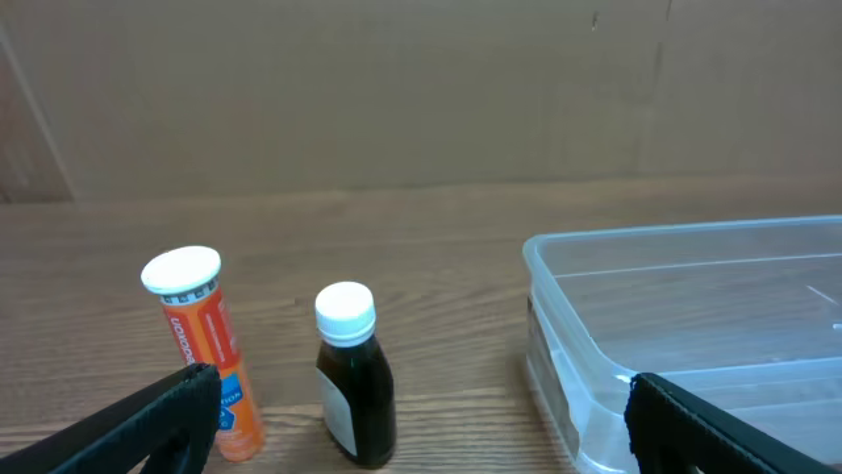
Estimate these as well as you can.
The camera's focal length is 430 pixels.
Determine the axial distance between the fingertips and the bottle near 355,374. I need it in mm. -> ~96 mm
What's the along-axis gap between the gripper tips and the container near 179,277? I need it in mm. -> ~96 mm
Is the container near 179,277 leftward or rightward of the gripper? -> Left
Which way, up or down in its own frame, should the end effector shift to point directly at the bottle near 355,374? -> Down
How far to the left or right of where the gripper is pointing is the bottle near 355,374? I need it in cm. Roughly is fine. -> Left by 3 cm
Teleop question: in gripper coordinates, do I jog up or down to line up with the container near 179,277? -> Down
